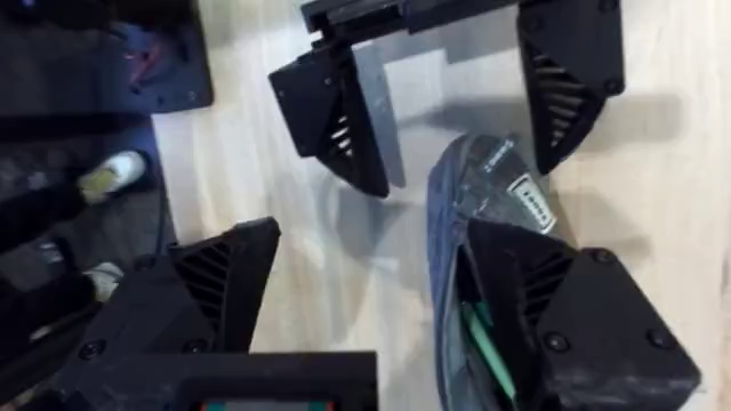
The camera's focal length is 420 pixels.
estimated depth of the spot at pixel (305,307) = 38.4 centimeters
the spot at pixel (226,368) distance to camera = 10.3 centimeters
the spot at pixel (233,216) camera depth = 38.4 centimeters
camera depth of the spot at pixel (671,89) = 26.8 centimeters
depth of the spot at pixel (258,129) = 35.8 centimeters
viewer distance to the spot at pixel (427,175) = 32.5 centimeters
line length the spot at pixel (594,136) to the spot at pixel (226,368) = 27.7 centimeters
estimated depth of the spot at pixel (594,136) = 28.7 centimeters
